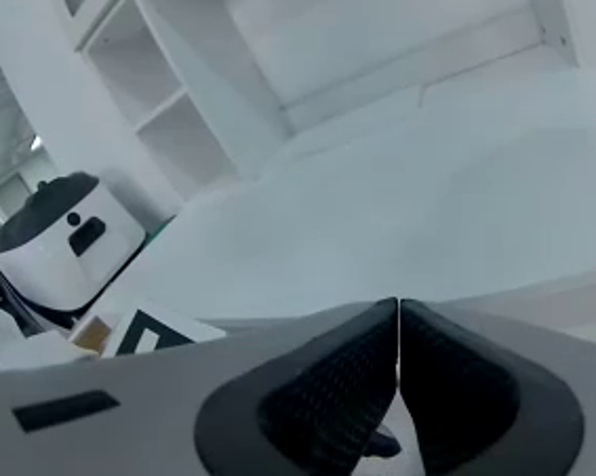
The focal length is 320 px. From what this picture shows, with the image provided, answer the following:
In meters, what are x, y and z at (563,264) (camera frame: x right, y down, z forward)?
(0.173, 0.028, 0.169)

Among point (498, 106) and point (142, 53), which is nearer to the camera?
point (498, 106)

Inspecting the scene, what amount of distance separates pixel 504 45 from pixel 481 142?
1.267 ft

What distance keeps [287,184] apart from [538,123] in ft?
1.440

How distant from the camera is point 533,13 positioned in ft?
1.370

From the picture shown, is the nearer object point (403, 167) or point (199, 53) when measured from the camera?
point (403, 167)

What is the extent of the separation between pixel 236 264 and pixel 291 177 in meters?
0.217

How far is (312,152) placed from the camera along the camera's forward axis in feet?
2.151

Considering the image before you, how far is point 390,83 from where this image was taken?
2.198ft

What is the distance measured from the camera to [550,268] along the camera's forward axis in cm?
17.5

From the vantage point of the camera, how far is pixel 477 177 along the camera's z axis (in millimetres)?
294

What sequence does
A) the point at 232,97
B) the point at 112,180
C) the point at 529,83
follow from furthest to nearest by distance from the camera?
1. the point at 112,180
2. the point at 232,97
3. the point at 529,83

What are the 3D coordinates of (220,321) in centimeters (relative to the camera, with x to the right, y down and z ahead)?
(-9.2, 9.8, 39.8)

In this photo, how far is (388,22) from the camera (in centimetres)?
57.4

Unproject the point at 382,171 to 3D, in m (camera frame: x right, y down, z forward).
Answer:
(0.115, -0.091, 0.429)

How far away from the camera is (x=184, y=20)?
62.9cm

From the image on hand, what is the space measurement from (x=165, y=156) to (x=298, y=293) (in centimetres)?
70.5

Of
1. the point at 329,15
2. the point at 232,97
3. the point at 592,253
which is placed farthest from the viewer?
the point at 232,97

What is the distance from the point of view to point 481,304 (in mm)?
206

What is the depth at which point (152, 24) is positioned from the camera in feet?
1.880

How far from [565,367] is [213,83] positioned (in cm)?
77.7

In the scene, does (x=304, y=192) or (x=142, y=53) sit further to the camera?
(x=142, y=53)

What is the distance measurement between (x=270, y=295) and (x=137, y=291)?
1.285 feet
